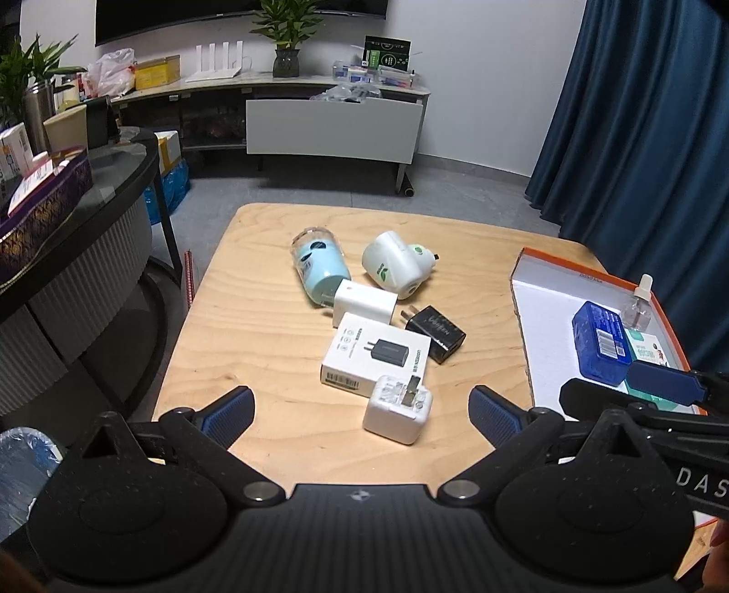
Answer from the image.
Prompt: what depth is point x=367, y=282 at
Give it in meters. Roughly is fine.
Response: Estimated at 0.31 m.

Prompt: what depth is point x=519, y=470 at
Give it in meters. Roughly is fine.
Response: Estimated at 0.07 m.

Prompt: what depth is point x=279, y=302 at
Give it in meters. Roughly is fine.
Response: Estimated at 0.28 m.

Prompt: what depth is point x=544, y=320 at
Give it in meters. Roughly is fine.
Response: Estimated at 0.31 m.

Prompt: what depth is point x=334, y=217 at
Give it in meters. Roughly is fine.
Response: Estimated at 0.39 m.

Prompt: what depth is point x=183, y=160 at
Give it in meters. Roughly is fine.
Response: Estimated at 0.94 m.

